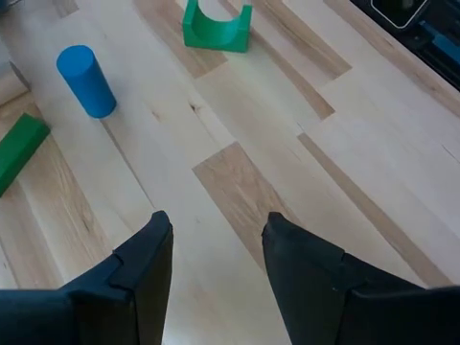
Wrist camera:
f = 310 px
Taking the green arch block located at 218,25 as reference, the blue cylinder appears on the left side in the photo.
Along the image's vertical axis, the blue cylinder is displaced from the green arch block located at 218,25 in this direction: down.
